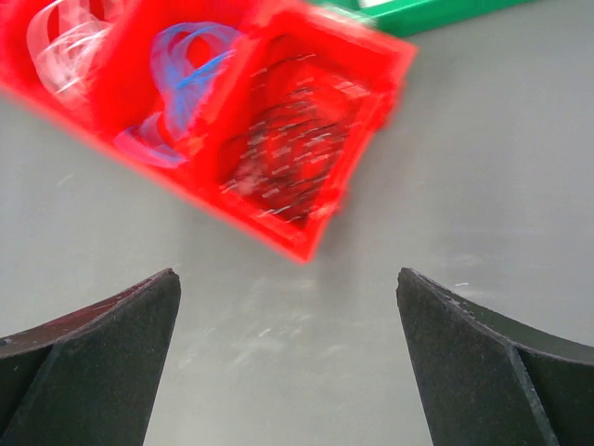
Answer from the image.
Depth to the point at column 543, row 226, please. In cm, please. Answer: Roughly 30.5 centimetres
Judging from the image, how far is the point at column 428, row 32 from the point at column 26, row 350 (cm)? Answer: Roughly 38.8 centimetres
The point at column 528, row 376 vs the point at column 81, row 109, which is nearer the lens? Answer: The point at column 528, row 376
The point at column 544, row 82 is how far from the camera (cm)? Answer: Roughly 31.7 centimetres
